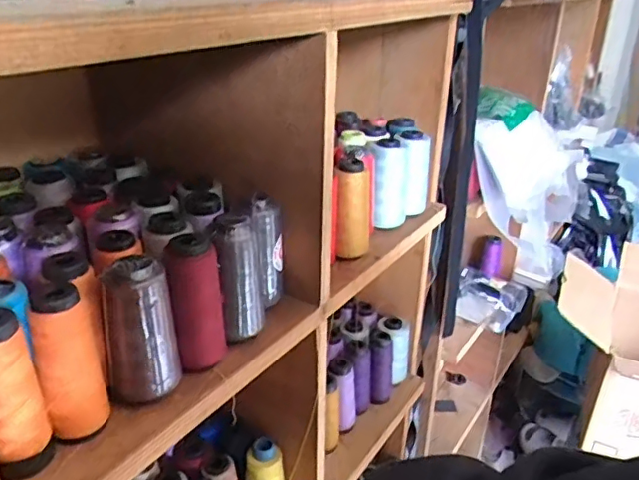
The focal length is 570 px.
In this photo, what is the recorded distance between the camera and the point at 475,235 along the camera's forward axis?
1.278m

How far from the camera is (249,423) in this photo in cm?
71.4

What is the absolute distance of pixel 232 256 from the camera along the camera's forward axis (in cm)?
48.0

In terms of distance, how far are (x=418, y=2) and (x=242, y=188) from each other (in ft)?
0.891

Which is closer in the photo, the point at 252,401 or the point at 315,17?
the point at 315,17

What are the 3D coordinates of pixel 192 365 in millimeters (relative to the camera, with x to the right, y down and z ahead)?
(-103, 103, 466)

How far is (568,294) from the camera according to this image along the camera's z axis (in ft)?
3.521

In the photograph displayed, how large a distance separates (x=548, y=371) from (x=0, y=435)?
1.523 meters

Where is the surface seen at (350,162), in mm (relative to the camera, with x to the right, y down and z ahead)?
(34, -85, 626)

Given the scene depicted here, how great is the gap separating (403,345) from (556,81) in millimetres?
766

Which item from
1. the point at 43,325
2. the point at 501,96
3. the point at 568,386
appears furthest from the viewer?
the point at 568,386

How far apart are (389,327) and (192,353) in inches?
19.92

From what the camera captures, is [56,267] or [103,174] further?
[103,174]

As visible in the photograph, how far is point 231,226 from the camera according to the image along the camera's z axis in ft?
1.583

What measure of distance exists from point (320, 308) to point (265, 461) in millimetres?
223

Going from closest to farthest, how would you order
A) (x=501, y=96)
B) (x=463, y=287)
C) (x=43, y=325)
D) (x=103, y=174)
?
(x=43, y=325) → (x=103, y=174) → (x=501, y=96) → (x=463, y=287)

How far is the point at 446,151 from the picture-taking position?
0.831 m

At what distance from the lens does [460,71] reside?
0.816m

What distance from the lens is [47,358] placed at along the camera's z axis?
37.5 cm

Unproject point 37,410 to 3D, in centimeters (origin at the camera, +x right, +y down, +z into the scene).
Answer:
(-18.7, 11.3, 37.8)

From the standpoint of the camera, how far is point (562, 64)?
123.3 centimetres

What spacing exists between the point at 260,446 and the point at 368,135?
1.337ft

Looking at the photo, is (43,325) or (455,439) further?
(455,439)
